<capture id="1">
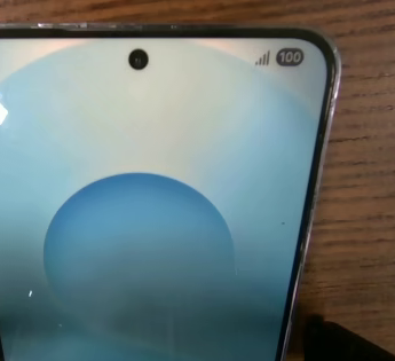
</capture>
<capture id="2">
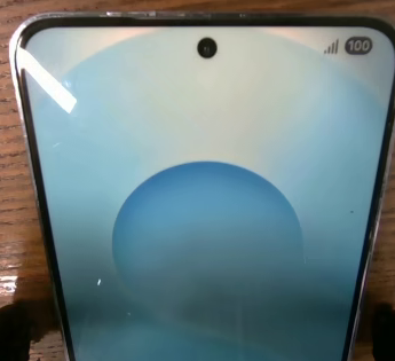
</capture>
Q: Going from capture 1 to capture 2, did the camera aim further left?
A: yes
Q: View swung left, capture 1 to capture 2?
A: yes
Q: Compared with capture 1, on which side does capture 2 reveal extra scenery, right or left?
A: left
